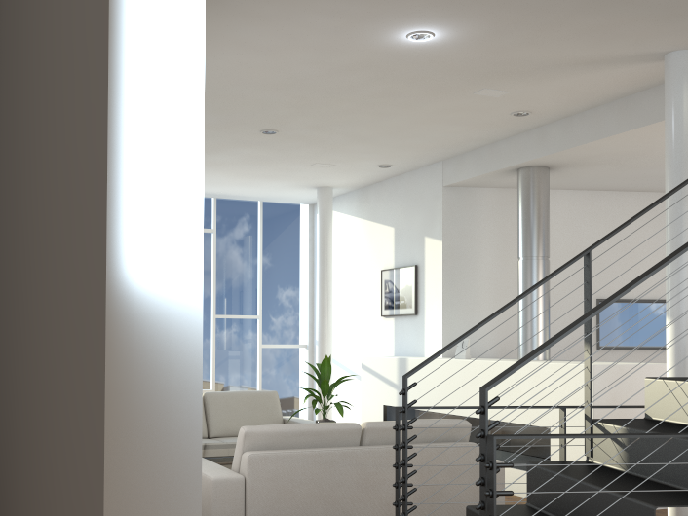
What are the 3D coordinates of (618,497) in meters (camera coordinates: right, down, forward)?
(0.85, 0.74, 2.69)

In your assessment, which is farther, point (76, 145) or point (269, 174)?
point (269, 174)

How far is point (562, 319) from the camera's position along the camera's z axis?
704 centimetres

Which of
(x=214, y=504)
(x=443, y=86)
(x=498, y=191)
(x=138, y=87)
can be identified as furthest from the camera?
(x=498, y=191)

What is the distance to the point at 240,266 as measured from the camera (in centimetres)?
875

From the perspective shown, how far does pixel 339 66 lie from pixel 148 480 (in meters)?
3.72

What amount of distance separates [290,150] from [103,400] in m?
5.53

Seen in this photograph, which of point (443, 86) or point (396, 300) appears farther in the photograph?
point (396, 300)

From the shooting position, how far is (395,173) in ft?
24.6

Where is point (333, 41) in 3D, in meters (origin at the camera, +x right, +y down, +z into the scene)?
(-0.05, -1.03, 4.22)

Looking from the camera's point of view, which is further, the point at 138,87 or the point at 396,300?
the point at 396,300

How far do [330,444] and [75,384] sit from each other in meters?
2.98

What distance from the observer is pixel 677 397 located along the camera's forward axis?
3.28 metres

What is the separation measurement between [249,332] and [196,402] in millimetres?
7623

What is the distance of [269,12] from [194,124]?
9.15 ft

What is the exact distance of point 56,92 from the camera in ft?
5.25

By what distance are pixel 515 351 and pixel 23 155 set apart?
213 inches

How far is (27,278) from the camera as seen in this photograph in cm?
195

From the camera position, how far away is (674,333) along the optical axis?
4324mm

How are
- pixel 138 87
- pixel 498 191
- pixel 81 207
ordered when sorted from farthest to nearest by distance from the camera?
1. pixel 498 191
2. pixel 81 207
3. pixel 138 87

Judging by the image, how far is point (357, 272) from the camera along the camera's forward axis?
8170mm

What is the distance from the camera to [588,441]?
11.2 feet

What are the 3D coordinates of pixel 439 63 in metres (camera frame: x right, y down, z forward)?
(0.49, -1.00, 4.58)
